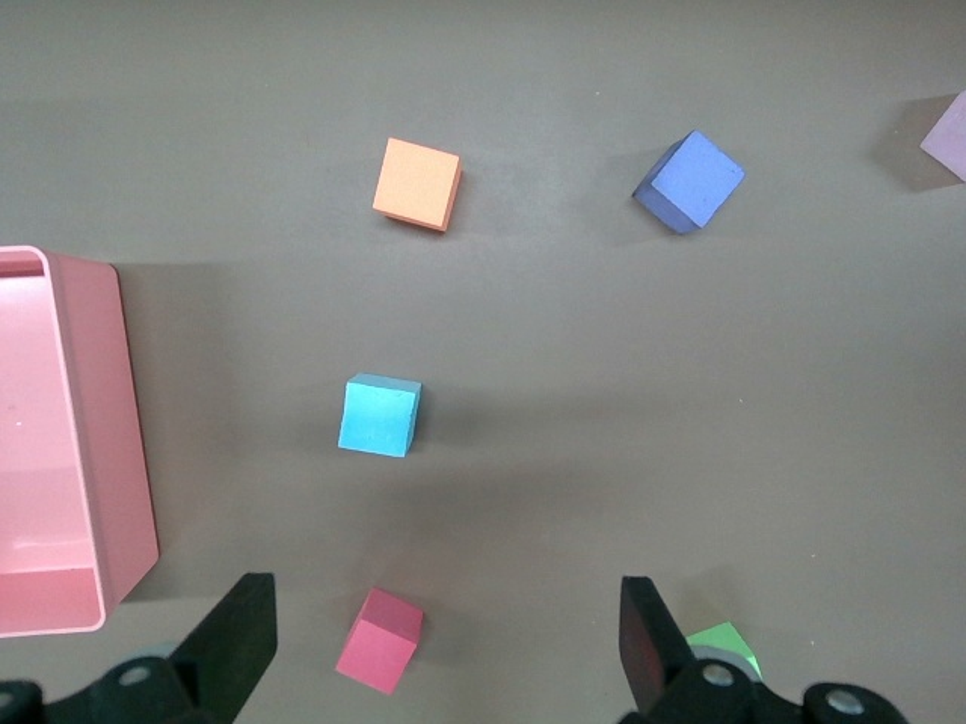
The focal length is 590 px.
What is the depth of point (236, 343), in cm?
56.3
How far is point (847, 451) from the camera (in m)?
0.591
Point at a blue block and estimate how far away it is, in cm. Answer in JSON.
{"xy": [692, 180], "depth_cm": 49.0}
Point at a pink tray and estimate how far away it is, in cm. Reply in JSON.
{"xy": [79, 581], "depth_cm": 56.2}
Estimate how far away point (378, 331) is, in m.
0.564
